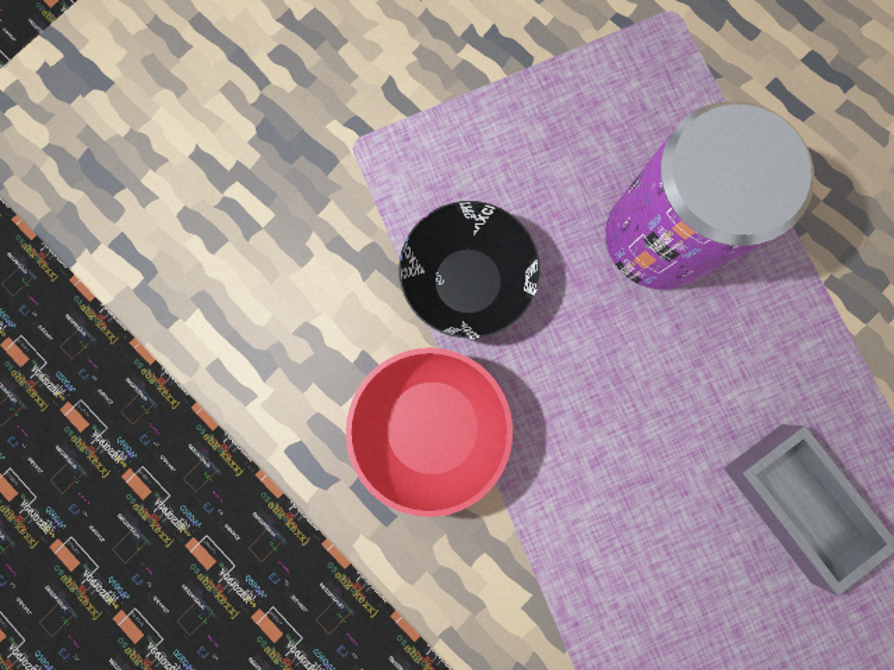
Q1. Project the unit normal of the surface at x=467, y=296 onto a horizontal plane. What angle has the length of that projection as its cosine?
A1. Roughly 90 degrees.

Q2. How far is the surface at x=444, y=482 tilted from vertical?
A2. Roughly 38 degrees.

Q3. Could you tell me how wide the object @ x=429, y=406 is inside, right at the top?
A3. Roughly 89 mm.

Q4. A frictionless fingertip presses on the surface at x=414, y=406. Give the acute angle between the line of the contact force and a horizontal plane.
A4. Roughly 90 degrees.

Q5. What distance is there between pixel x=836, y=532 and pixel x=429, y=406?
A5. Roughly 265 mm.

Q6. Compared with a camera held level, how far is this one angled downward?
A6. Roughly 83 degrees.

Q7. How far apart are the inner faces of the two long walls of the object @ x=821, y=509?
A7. Roughly 37 mm.

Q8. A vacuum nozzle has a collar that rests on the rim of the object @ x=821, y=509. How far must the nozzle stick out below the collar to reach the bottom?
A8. Roughly 18 mm.

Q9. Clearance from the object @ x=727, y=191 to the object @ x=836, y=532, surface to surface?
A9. Roughly 108 mm.

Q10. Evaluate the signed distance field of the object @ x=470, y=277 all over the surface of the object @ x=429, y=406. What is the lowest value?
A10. Roughly 9 mm.

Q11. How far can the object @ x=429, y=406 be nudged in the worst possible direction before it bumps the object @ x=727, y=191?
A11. Roughly 114 mm.

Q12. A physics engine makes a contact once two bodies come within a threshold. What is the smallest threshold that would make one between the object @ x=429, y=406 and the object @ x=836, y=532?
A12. Roughly 142 mm.

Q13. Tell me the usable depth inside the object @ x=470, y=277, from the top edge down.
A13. Roughly 34 mm.

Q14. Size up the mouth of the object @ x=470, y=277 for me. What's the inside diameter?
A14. Roughly 83 mm.

